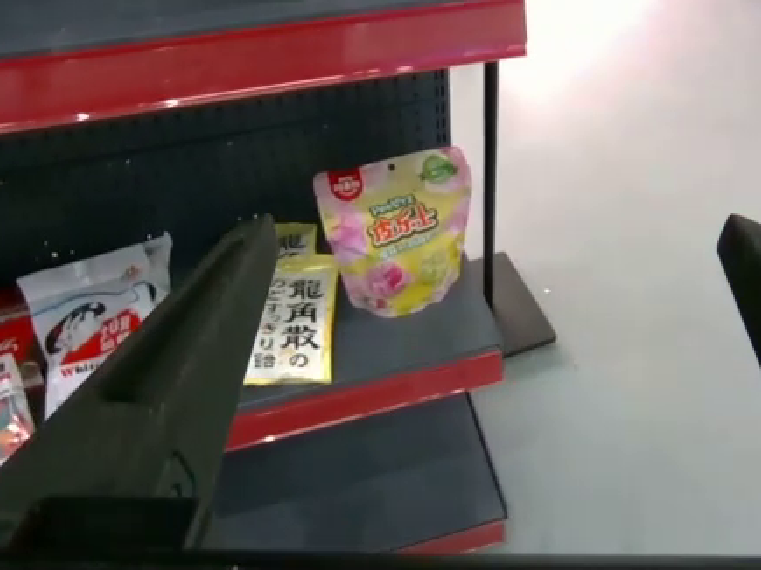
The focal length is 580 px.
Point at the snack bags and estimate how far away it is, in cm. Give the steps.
Location: (396, 228)
Edges: (332, 251), (467, 221)
Size in the image = √((467 - 332)² + (251 - 221)²) = 138 px
Real size ≈ 16.2 cm
Depth = focal length · real size / size in the image = 580 · 16.2 / 138 = 68.1 cm
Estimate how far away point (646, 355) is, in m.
1.357
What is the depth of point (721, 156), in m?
1.883
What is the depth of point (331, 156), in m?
0.803
